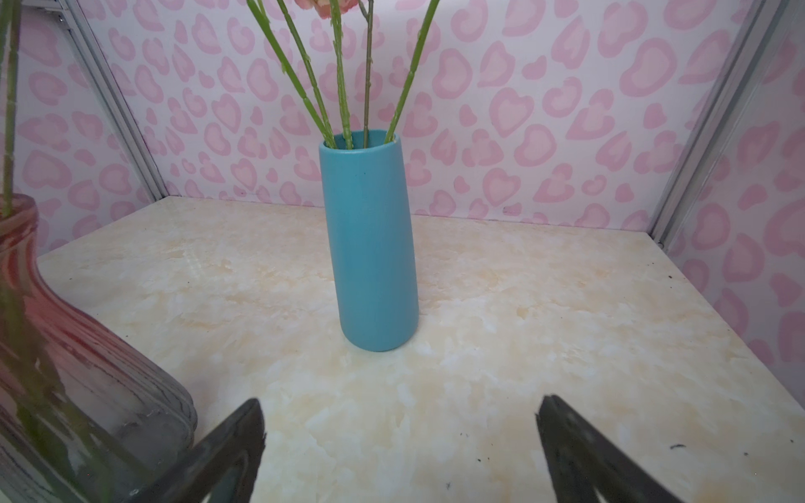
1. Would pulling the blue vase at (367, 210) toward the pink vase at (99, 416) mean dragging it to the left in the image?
yes
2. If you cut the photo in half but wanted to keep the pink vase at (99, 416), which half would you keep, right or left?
left
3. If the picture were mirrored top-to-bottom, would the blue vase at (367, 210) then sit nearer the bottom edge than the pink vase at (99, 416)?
yes
